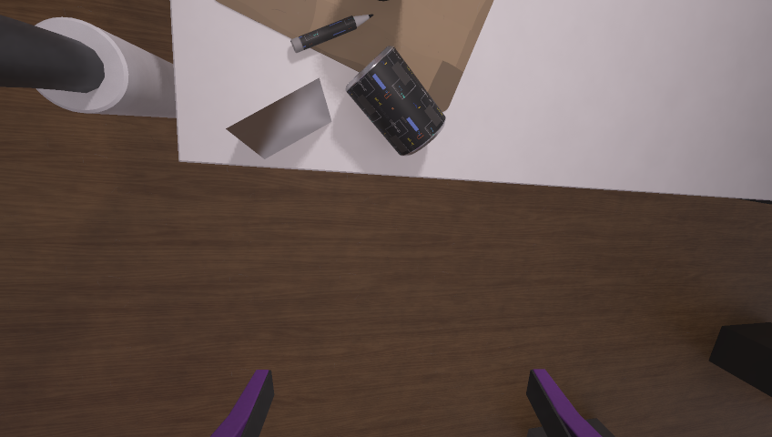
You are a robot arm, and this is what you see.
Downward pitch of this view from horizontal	69°
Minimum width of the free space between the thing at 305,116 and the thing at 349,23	1.7 inches
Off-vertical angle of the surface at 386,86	81°
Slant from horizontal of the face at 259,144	68°
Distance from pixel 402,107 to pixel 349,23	4.8 inches
